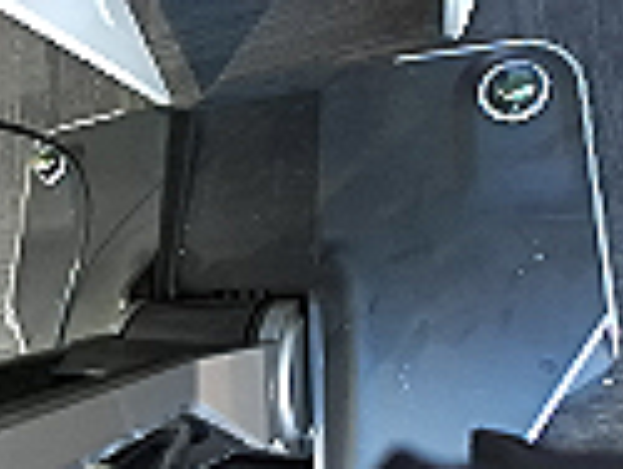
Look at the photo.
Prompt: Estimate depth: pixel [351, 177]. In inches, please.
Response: 17.8 in, roughly.

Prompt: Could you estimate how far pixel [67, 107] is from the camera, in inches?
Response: Close to 35.8 in.

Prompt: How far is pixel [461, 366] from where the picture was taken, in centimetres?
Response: 39.3 cm or so.

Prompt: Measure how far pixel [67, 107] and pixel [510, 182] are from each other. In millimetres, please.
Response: I'd say 903 mm.

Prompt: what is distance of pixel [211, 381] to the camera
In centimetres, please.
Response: Looks like 27.8 cm.

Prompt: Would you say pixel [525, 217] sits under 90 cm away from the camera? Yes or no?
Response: Yes.

